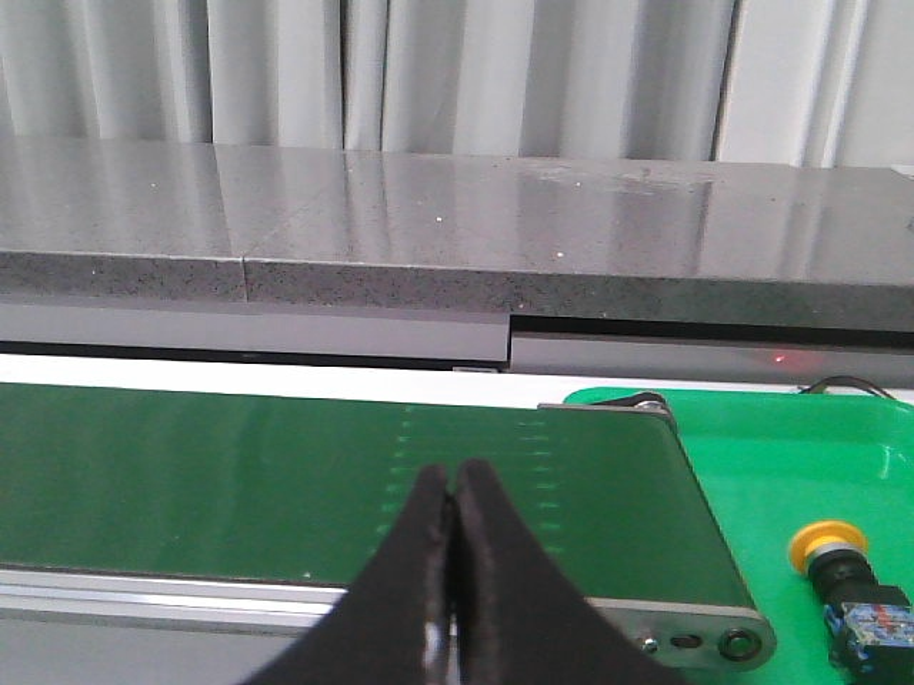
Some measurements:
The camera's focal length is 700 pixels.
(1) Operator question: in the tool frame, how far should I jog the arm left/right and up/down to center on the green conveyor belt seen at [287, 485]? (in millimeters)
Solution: Shift 83 millimetres left and 118 millimetres down.
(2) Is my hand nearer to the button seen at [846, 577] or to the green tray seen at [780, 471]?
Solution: The button is the nearer one.
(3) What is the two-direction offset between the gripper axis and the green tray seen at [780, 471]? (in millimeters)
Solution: Move 216 millimetres right and 189 millimetres down.
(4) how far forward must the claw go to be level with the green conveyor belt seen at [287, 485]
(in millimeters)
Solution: The green conveyor belt seen at [287, 485]: 189 millimetres.
